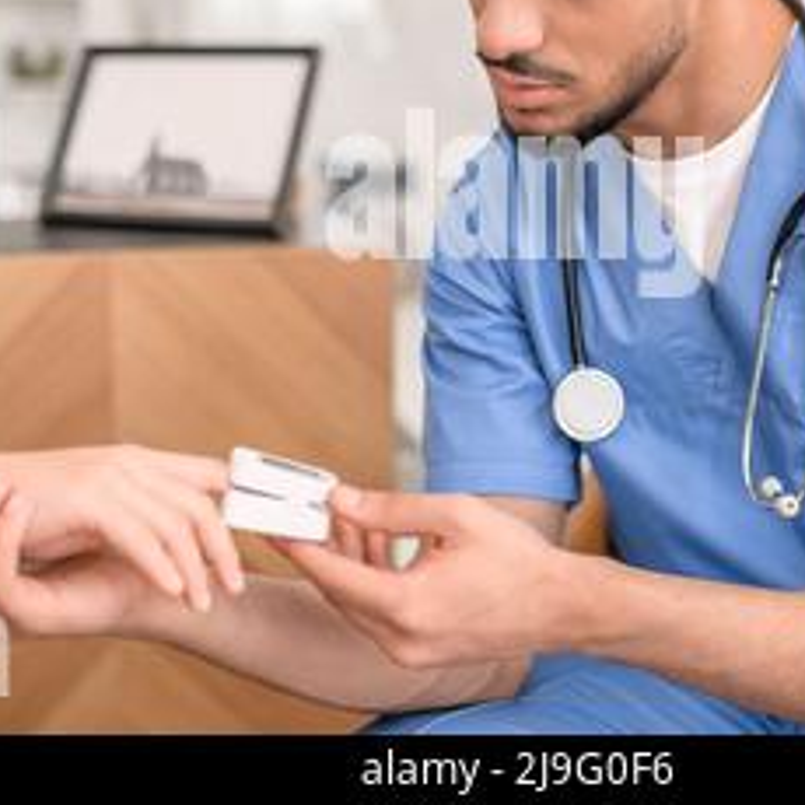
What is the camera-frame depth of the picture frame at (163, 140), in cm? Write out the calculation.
Edges: (53, 145), (302, 144)
Actual span across the view: about 16.8 cm
Span in pixels = sqrt((302 - 53)^2 + (145 - 144)^2) = 249 px
Focal length: about 1720 px
Distance = focal length * actual span / span in pixels = 1720 * 16.8 / 249 = 116.0 cm
